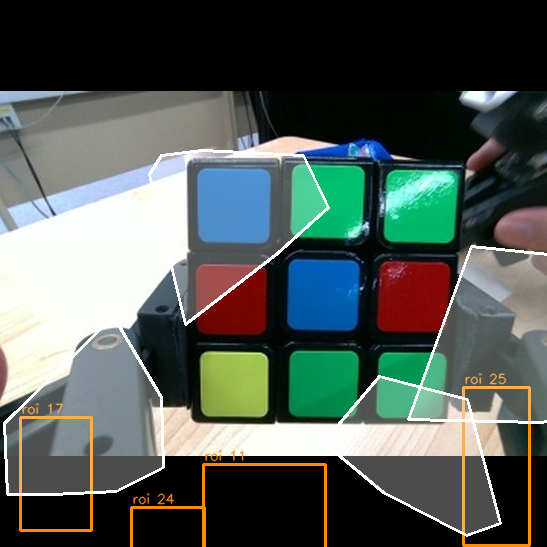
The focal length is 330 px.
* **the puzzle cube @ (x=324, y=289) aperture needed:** 6 cm
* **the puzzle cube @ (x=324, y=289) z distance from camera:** 7 cm
